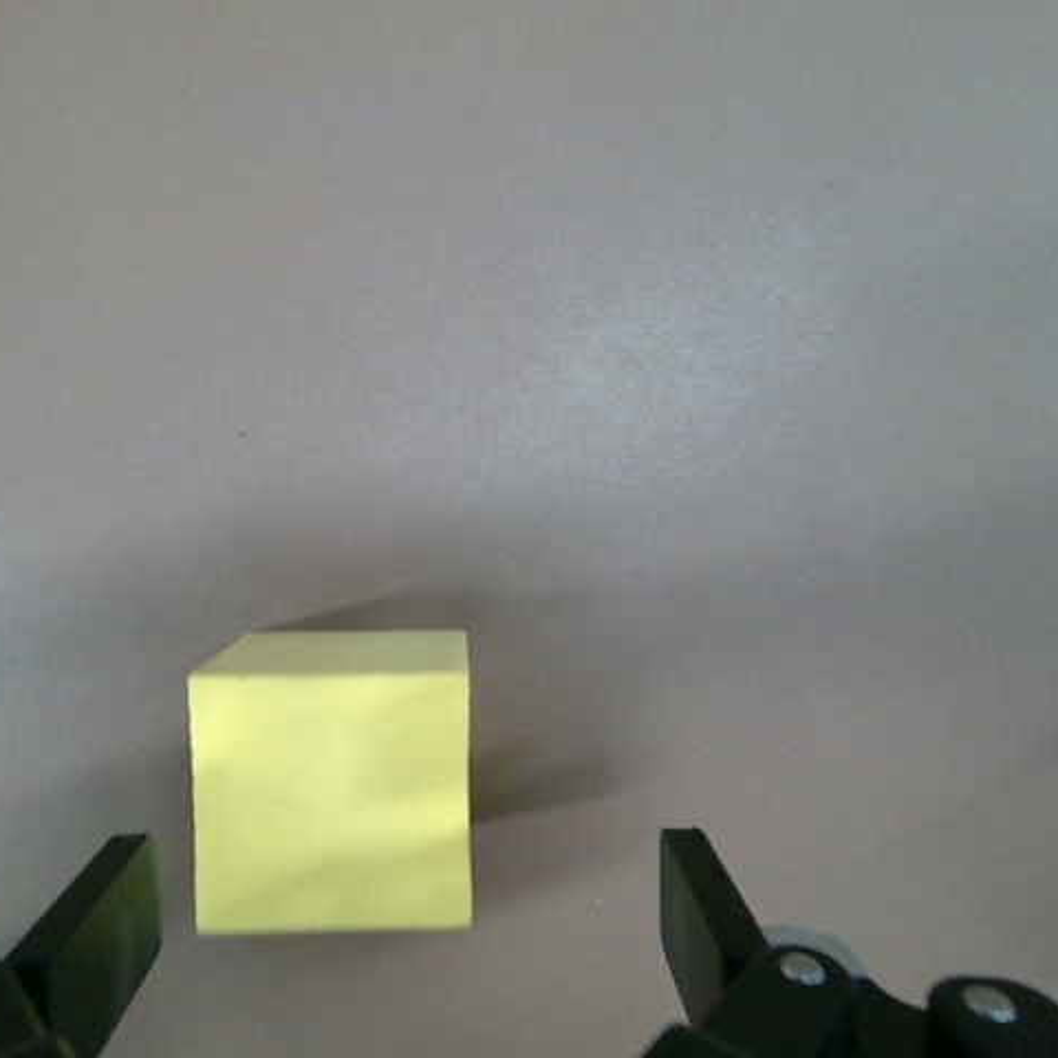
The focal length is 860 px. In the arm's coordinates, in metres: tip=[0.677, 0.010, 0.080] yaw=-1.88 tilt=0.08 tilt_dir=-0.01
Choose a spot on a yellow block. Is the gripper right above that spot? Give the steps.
Yellow block: pixel (338, 779)
Spot straight below the gripper: (421, 796)
Gap right in the picture ≈ -0.018 m
Gap up in the picture ≈ 0.004 m
Picture right, in the arm's axes = (cos(yaw), sin(yaw)) = (cos(-1.88), sin(-1.88)) = (-0.304, -0.953)
Picture up, in the arm's axes = (-sin(yaw), cos(yaw)) = (0.953, -0.304)
Move = gap right × picture right + gap up × picture up = -0.018 × (-0.304, -0.953) + 0.004 × (0.953, -0.304) = (0.009, 0.016) m
Goal = tip + move = (0.677, 0.010) + (0.009, 0.016) = (0.686, 0.026) m
Length of the move = √(0.009² + 0.016²) = 0.018 m
Lined up (within 0.02 m)? 0.018 < 0.02, so yes
